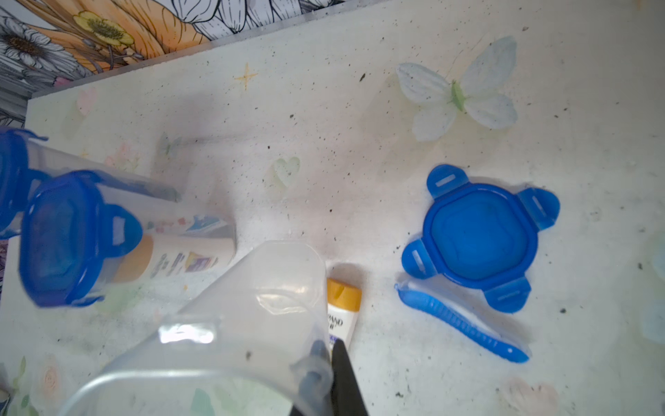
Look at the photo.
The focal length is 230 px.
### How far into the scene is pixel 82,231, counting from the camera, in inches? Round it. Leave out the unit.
6

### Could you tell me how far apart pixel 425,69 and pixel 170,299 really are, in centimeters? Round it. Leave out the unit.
40

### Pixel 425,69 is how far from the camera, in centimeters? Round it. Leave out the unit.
24

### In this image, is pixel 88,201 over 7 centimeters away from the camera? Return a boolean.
True

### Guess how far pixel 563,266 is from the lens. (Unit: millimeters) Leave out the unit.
193

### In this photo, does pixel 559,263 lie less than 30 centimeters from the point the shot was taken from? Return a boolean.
True

